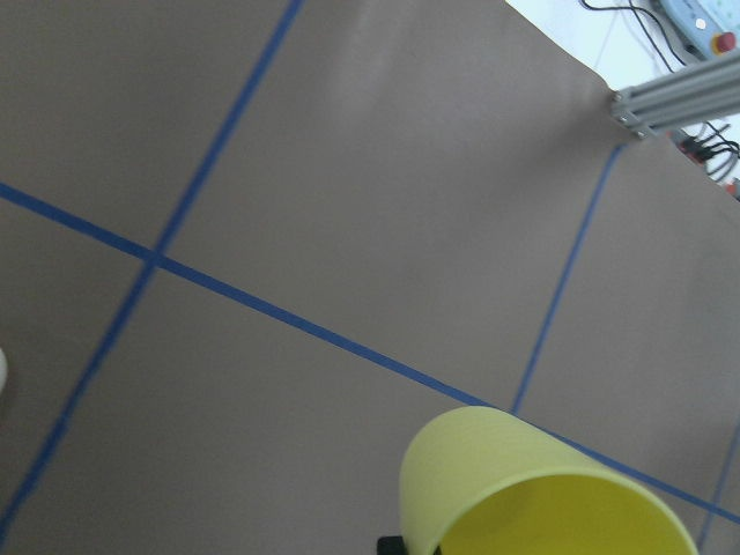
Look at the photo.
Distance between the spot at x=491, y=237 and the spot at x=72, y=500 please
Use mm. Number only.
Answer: 442
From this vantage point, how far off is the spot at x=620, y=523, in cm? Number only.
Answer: 17.6
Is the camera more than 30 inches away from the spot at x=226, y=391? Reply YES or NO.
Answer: NO
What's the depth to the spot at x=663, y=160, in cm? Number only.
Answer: 67.5
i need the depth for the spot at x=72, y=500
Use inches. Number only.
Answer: 16.0
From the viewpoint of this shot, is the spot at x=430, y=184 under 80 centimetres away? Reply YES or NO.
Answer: YES
